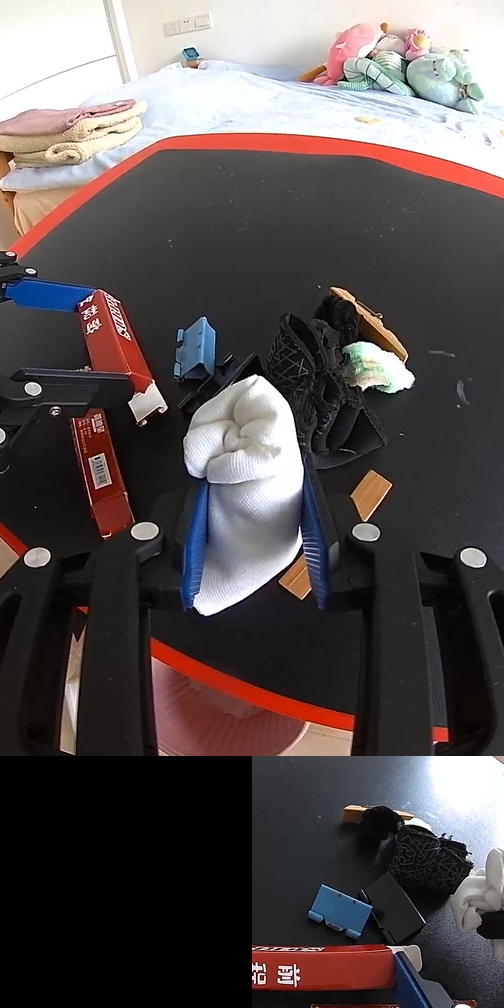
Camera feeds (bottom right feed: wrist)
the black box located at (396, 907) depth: 15.5 cm
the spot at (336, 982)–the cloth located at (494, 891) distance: 8.7 cm
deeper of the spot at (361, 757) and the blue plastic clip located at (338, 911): The spot at (361, 757)
